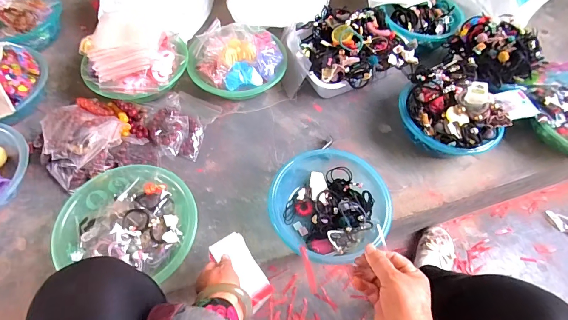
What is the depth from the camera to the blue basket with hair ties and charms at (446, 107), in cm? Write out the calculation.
Opposite edges: (420, 66), (477, 154)
Actual size across the line of sight ≈ 23.9 cm
Apparent size = √((477 − 420)² + (154 − 66)²) = 105 px
Focal length ≈ 330 px
Depth = focal length × actual size ÷ apparent size = 330 × 23.9 ÷ 105 = 75.1 cm
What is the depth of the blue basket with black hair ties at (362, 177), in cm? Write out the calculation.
Opposite edges: (266, 205), (392, 205)
Actual size across the line of sight ≈ 25.1 cm
Apparent size = 392 − 266 = 126 px
Depth = focal length × actual size ÷ apparent size = 330 × 25.1 ÷ 126 = 65.7 cm
